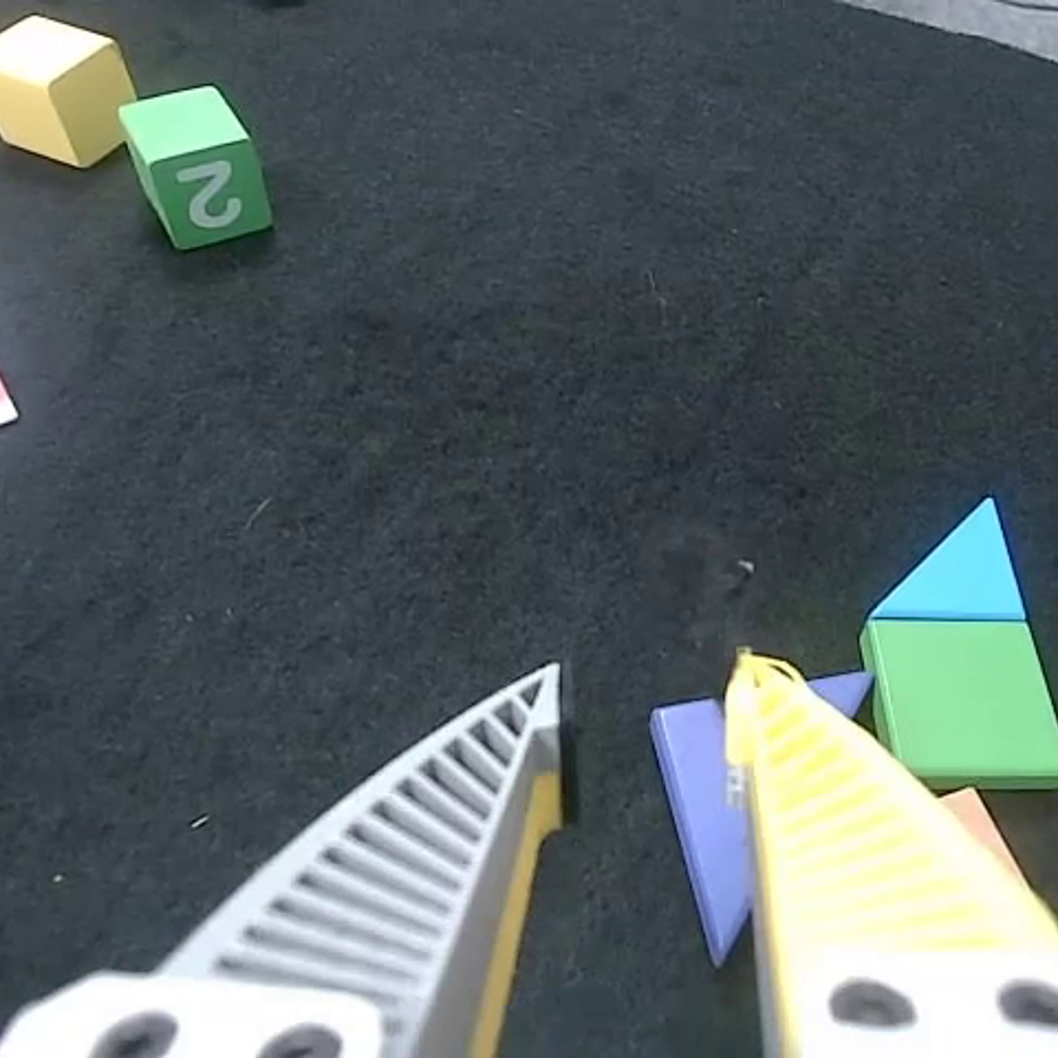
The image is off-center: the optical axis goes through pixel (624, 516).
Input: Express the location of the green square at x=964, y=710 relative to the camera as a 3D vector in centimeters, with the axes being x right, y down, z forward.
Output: (6.6, 3.8, 19.6)
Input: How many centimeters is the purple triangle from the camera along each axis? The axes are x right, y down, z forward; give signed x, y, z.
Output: (1.2, 4.1, 18.9)
